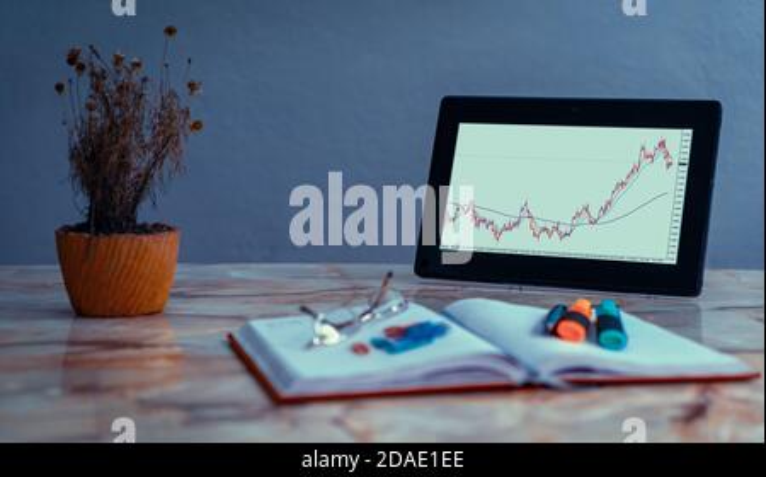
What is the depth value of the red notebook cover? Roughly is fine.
Somewhere near 0.89 meters.
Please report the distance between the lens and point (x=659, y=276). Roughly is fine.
Roughly 1.19 meters.
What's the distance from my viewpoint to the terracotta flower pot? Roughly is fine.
Depth: 1.09 meters.
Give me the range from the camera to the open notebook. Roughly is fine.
Around 0.90 meters.
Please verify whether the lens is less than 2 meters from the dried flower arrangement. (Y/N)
Y
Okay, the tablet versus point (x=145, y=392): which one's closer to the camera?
Point (x=145, y=392) sits closer.
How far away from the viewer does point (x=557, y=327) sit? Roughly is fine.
Roughly 0.96 meters from the viewpoint.
